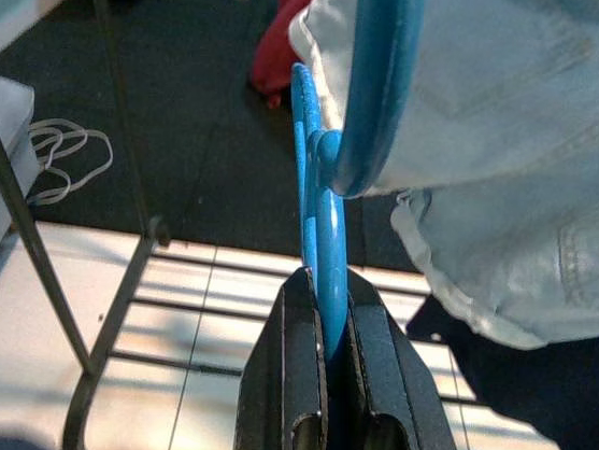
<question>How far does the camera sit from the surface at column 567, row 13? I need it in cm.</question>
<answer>25.2 cm</answer>
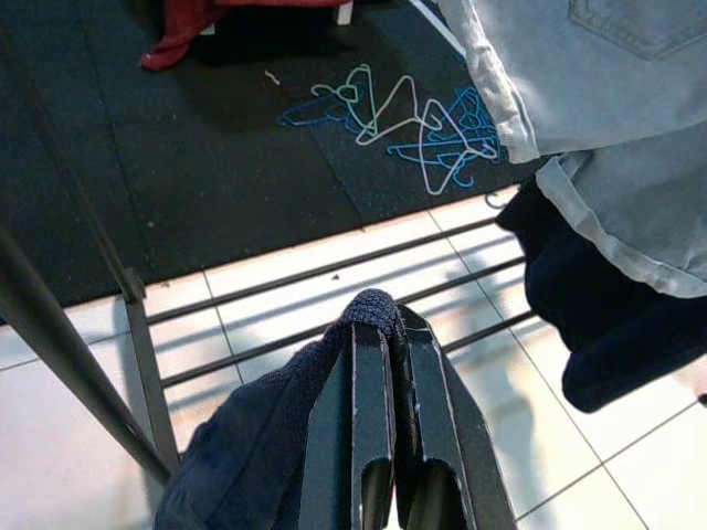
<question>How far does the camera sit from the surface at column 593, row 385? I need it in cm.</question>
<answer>53.6 cm</answer>
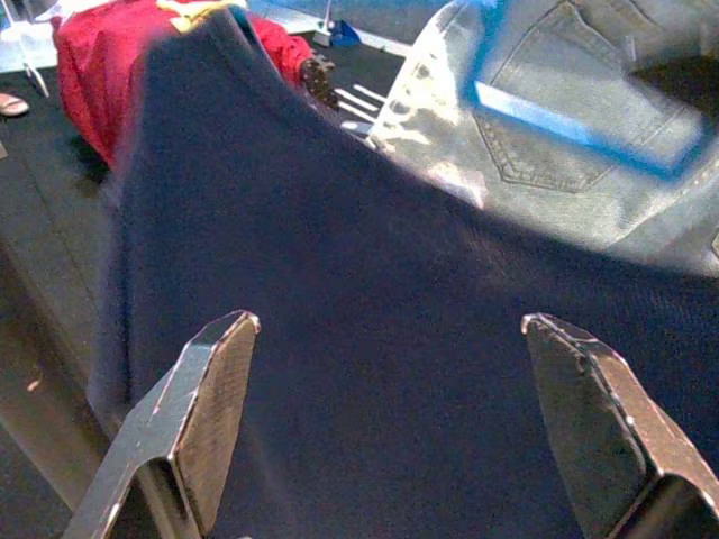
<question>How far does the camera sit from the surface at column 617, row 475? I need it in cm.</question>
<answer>7.1 cm</answer>
